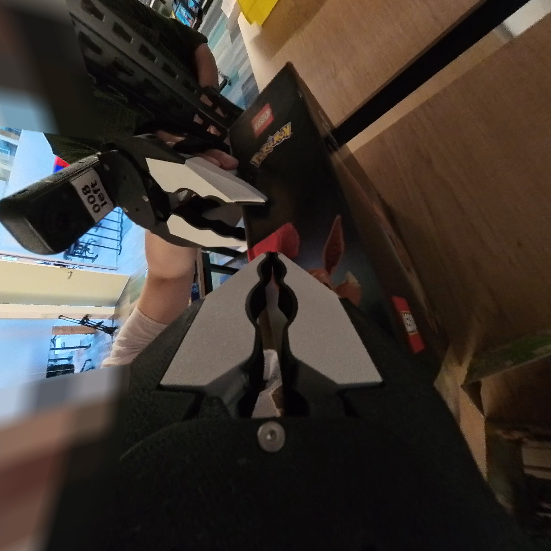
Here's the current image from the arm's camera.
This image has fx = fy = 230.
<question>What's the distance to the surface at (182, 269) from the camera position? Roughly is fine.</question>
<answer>0.42 metres</answer>
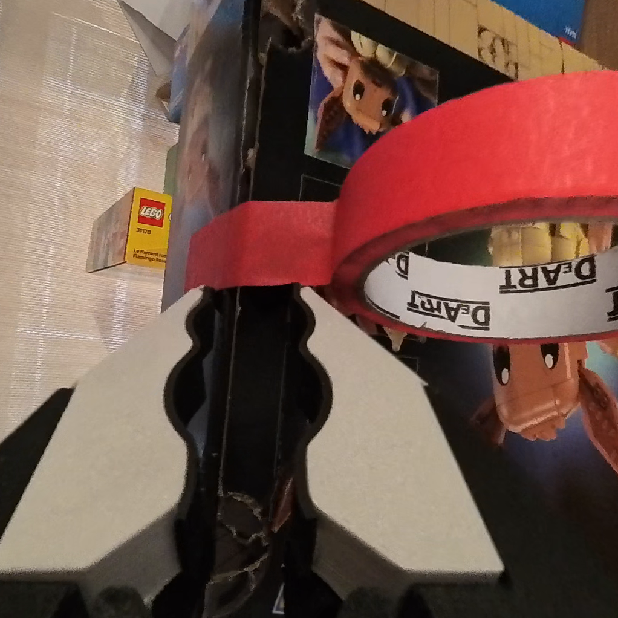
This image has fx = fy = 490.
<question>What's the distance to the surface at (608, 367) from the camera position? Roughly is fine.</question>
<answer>0.25 metres</answer>
